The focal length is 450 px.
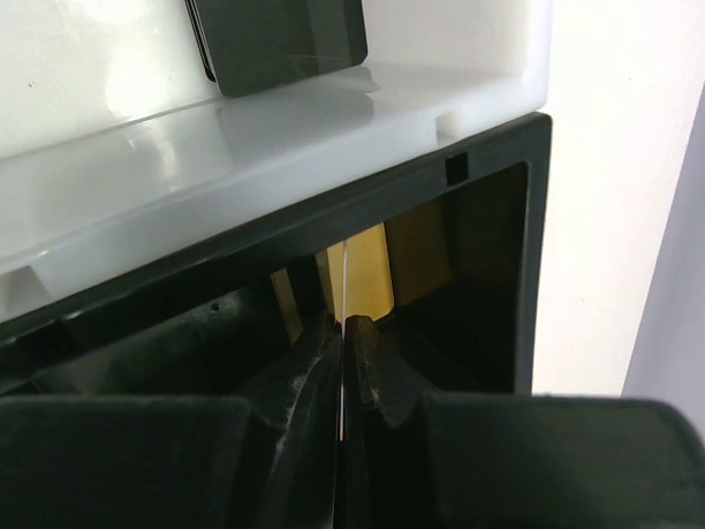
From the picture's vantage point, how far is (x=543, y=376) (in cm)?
34.8

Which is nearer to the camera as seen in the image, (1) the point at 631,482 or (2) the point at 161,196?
(1) the point at 631,482

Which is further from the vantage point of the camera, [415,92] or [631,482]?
[415,92]

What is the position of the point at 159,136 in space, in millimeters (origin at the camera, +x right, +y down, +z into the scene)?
(-50, -33, 116)

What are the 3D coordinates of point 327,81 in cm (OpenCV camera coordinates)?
(-0.8, -5.8, 14.3)

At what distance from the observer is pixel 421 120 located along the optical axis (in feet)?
0.325

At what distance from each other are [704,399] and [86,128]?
0.525 meters

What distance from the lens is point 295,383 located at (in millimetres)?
83

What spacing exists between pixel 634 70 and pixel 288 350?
0.271 meters

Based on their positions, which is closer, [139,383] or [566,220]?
[139,383]

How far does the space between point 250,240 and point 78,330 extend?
0.106 feet

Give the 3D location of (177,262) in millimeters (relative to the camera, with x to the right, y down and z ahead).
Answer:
(-31, 0, 80)

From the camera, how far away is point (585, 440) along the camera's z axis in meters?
0.031

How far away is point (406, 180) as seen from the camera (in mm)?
99

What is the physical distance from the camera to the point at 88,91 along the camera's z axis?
126 mm

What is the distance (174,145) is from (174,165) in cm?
1.6

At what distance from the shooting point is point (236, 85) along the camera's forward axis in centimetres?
14.0

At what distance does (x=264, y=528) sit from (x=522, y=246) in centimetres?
11.3

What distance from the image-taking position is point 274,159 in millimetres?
86

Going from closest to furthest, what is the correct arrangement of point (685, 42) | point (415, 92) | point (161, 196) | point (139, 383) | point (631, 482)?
1. point (631, 482)
2. point (161, 196)
3. point (415, 92)
4. point (139, 383)
5. point (685, 42)

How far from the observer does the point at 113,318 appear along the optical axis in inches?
3.01

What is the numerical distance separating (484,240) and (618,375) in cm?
37.1

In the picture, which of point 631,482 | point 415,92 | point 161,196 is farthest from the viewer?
point 415,92
